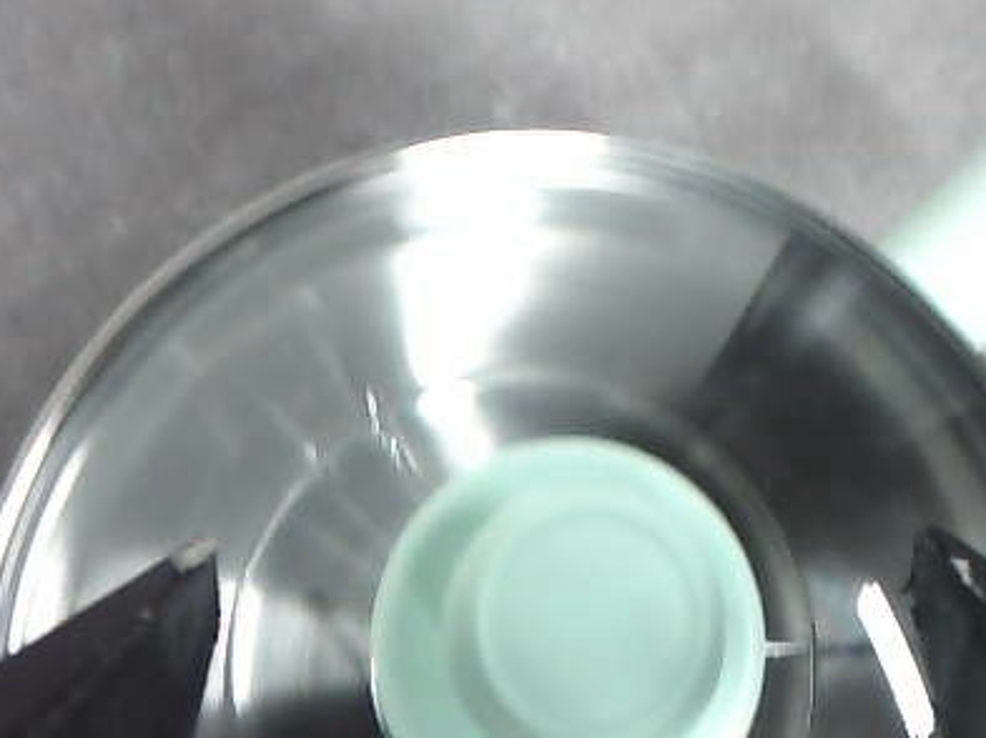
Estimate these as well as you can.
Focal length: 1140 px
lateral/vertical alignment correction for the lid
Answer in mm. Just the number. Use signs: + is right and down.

(-16, -2)

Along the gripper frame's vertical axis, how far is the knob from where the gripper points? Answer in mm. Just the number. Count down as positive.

6

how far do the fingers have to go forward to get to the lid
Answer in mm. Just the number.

77

